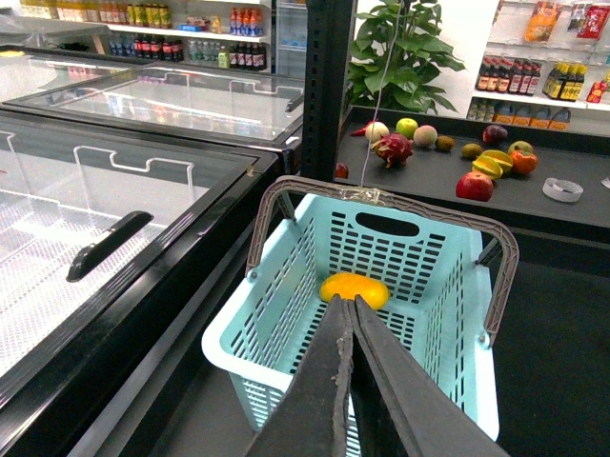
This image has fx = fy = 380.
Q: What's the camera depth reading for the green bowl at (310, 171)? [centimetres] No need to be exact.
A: The camera can't see the green bowl from here.
